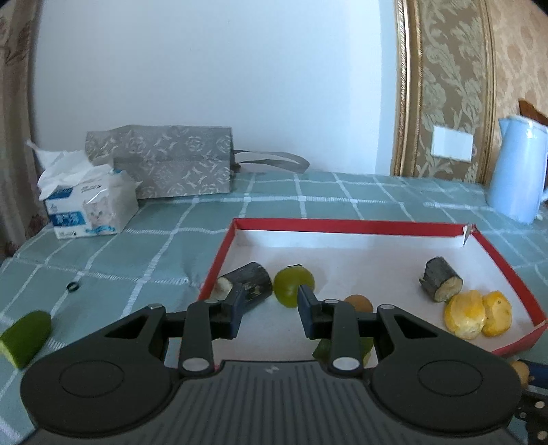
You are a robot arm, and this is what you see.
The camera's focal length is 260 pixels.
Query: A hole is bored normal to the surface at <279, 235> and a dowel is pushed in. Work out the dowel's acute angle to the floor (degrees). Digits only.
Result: 21
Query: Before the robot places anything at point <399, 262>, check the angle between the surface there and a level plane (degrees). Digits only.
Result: 2
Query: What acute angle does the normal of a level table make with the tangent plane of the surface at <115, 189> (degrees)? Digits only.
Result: 7
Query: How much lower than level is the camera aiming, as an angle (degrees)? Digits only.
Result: 28
